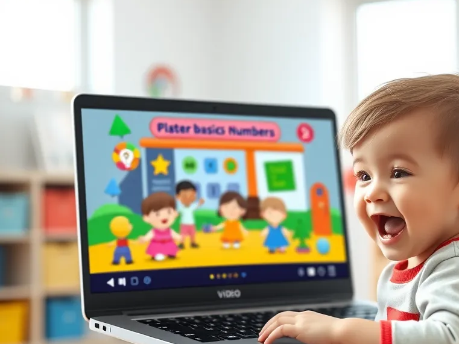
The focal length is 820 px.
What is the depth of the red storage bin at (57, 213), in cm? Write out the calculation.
Edge pixels: (59, 186), (59, 234)
Actual size: about 28.1 cm
Apparent size = 234 - 186 = 48 px
Distance from the camera = focal length * actual size / apparent size = 820 * 28.1 / 48 = 480.0 cm
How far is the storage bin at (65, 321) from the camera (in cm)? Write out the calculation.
Edge pixels: (65, 296), (65, 340)
Actual size: about 25.1 cm
Apparent size = 340 - 296 = 44 px
Distance from the camera = focal length * actual size / apparent size = 820 * 25.1 / 44 = 467.8 cm
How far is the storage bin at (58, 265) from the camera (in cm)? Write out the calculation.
Edge pixels: (61, 242), (61, 289)
Actual size: about 27.1 cm
Apparent size = 289 - 242 = 47 px
Distance from the camera = focal length * actual size / apparent size = 820 * 27.1 / 47 = 472.8 cm
